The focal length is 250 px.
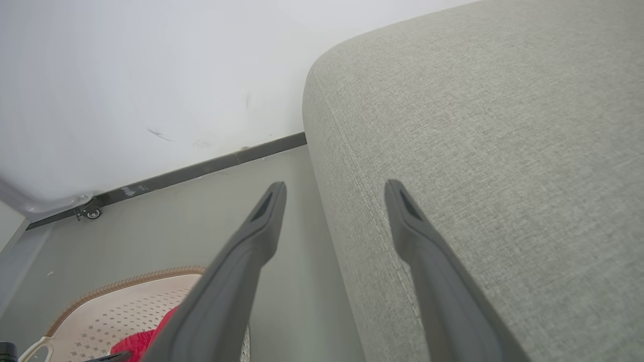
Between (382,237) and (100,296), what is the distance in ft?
1.588

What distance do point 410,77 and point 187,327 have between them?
247mm

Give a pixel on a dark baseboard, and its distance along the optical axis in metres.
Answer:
[201,168], 0.791 metres

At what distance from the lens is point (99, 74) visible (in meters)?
0.556

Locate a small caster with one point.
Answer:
(91, 213)

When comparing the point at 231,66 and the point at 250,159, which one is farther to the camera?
the point at 250,159

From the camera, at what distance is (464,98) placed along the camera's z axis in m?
0.190

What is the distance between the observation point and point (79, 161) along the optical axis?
0.690 m

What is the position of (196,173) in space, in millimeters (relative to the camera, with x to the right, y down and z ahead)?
(-396, -23, 799)

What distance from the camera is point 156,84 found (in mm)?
597

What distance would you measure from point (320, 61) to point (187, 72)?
40.6cm

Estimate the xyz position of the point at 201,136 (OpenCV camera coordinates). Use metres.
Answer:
(-0.344, -0.128, 0.721)

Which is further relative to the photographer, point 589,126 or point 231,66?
point 231,66

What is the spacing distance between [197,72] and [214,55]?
0.061 m

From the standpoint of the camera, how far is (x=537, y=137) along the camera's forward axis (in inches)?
5.88

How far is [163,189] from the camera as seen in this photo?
80.1 centimetres

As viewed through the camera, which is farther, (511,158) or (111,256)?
(111,256)

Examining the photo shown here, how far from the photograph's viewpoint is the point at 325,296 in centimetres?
47.0

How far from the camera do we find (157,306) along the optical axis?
0.443 m
